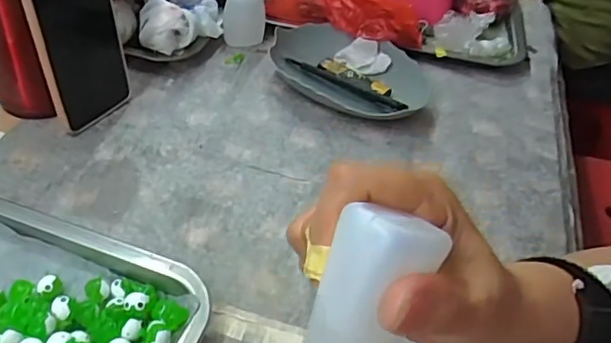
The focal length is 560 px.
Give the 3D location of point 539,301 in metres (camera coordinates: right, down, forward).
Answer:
(0.104, 0.058, 0.261)

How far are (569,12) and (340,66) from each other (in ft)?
2.142

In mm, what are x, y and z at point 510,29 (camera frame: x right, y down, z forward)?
(231, -161, 649)

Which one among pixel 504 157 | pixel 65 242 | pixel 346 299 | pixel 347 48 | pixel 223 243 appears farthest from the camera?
pixel 347 48

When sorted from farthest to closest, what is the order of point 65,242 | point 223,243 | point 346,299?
point 223,243 > point 65,242 > point 346,299

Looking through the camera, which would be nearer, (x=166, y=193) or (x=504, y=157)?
(x=166, y=193)

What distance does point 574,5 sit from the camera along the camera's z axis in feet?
3.351

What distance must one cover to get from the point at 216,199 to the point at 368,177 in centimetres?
25.9

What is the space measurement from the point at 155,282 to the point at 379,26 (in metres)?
0.355

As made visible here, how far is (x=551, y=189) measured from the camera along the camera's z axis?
0.490 m

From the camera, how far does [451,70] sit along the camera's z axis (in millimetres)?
598

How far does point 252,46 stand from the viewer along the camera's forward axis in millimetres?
608

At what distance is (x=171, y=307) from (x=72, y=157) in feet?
0.616

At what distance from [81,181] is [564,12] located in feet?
3.009

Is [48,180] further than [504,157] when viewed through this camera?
No

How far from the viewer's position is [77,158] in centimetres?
45.6

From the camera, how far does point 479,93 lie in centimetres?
57.6

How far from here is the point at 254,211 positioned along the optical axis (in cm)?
43.8

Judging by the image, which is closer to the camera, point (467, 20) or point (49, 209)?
point (49, 209)

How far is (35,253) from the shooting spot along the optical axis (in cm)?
37.6

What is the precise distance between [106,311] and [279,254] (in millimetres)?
127

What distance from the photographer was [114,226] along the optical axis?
40.9 cm

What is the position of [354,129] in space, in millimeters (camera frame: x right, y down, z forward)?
(45, -39, 520)
